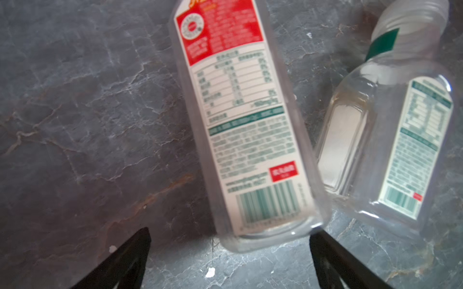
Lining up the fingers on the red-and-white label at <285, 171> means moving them 0.026 m right and 0.044 m up.
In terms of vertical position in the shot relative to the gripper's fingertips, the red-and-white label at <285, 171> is further up.
